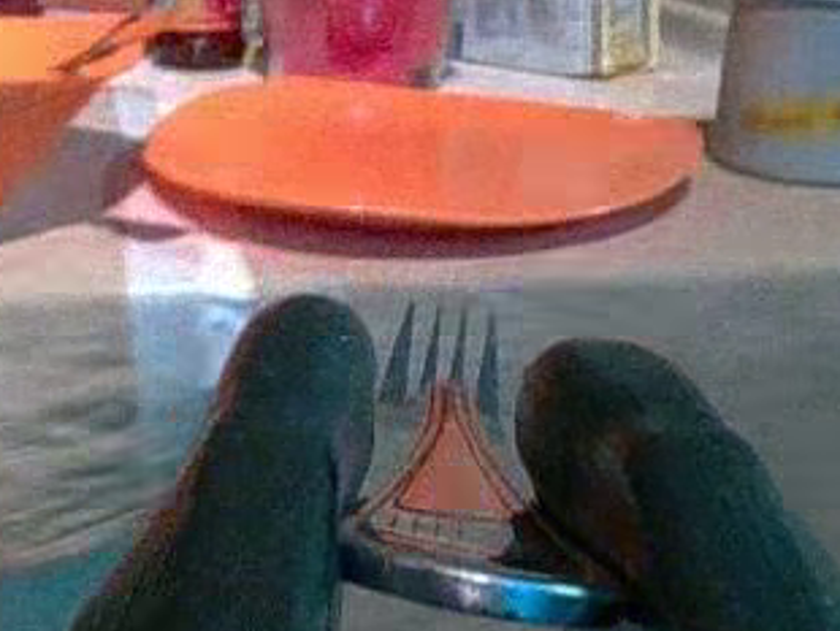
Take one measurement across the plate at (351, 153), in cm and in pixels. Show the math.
Real span ≈ 19.7 cm
Opposite edges: (155, 132), (672, 188)
Span in the image = √((672 - 155)² + (188 - 132)²) = 520 px
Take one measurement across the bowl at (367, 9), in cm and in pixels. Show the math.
Real span ≈ 10.4 cm
Opposite edges: (260, 8), (450, 11)
Span in the image = √((450 - 260)² + (11 - 8)²) = 190 px
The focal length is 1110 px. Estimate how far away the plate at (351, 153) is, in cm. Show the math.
Depth = focal length × real span / span in the image = 1110 × 19.7 / 520 = 42.1 cm
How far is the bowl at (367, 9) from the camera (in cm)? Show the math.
Depth = focal length × real span / span in the image = 1110 × 10.4 / 190 = 60.8 cm
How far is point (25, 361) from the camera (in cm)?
32.0
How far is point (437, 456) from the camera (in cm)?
10.6
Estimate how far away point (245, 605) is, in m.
0.06
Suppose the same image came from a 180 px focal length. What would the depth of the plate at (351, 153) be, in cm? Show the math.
Depth = focal length × real span / span in the image = 180 × 19.7 / 520 = 6.8 cm
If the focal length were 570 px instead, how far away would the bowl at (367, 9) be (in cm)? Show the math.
Depth = focal length × real span / span in the image = 570 × 10.4 / 190 = 31.2 cm
